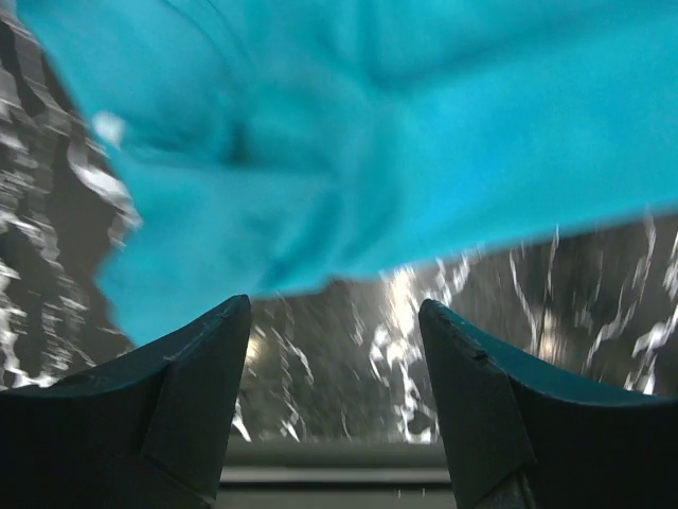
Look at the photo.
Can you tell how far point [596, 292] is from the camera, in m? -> About 0.257 meters
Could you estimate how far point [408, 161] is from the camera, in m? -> About 0.231 meters
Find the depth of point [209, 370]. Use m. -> About 0.104 meters
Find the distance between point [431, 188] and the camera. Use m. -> About 0.234 meters
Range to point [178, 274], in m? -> About 0.250 meters
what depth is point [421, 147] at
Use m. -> About 0.230 meters
